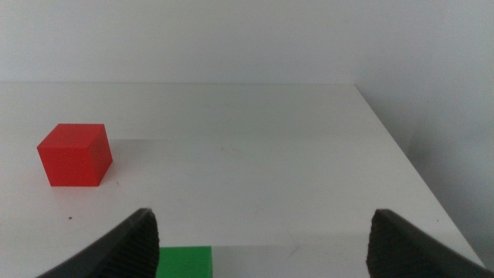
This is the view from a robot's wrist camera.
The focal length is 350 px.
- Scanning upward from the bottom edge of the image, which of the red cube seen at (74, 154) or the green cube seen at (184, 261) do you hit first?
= the green cube
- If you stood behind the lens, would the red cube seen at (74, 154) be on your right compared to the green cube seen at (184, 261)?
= no
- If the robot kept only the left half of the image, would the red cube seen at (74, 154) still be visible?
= yes
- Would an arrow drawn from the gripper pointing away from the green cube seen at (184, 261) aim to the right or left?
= right
